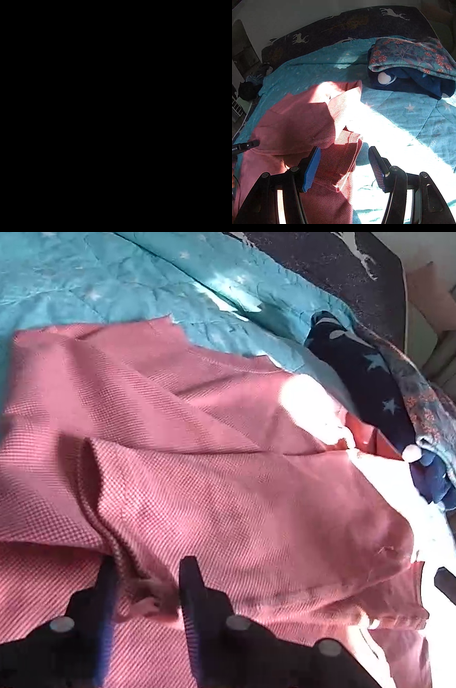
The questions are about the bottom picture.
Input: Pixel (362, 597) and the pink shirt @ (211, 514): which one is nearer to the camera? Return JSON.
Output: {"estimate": "pink shirt @ (211, 514)"}
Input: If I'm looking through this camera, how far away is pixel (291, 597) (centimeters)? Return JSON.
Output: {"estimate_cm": 15.1}
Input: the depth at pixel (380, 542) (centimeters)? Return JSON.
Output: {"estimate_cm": 22.6}
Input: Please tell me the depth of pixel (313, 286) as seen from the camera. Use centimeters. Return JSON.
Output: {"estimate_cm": 72.6}
